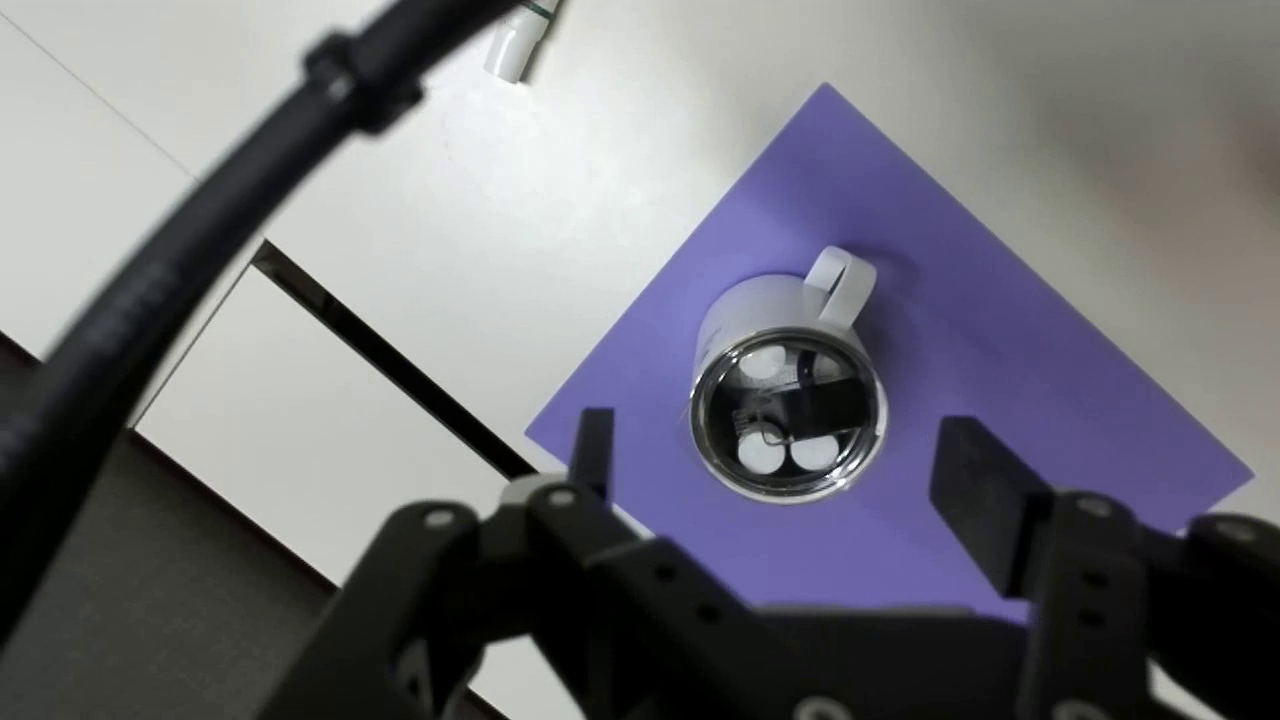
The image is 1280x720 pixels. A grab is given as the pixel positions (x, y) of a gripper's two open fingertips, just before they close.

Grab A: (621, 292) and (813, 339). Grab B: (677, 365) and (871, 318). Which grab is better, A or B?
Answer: B

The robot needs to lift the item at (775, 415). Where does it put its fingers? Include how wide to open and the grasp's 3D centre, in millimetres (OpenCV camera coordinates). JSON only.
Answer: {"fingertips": [[684, 362], [882, 358]], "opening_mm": 90, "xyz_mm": [64, -1, 339]}

